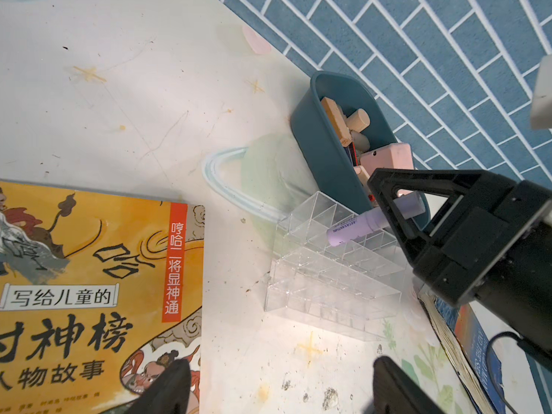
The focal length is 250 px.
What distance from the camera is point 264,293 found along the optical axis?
0.246 metres

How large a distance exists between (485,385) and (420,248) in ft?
1.353

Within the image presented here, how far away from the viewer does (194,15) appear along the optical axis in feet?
1.140

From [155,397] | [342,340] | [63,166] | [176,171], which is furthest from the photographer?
[342,340]

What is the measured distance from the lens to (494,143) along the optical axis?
0.554m

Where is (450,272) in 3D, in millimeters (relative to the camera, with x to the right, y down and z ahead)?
(88, 31, 123)

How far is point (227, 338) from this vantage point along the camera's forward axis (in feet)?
0.693

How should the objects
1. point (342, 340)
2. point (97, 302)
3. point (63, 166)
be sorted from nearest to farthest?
point (97, 302)
point (63, 166)
point (342, 340)

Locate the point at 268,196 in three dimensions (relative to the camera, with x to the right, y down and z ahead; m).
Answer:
(-0.009, -0.011, 0.297)

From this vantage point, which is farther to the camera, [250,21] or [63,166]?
[250,21]

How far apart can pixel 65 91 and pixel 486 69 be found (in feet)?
1.967

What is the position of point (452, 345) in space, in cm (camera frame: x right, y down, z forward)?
(27.5, 20.2, 37.5)

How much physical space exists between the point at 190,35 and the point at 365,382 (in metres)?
0.444

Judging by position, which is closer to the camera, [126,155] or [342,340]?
[126,155]

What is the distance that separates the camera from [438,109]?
509 millimetres

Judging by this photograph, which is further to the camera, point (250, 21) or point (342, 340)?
point (250, 21)

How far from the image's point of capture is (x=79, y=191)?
0.183m

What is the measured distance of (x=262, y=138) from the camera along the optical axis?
0.329 meters

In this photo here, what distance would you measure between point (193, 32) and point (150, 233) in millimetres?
265

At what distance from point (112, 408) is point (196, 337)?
0.057 metres

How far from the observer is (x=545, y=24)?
14.96 inches

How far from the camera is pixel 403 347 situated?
335 millimetres

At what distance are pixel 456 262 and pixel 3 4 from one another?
37.1cm
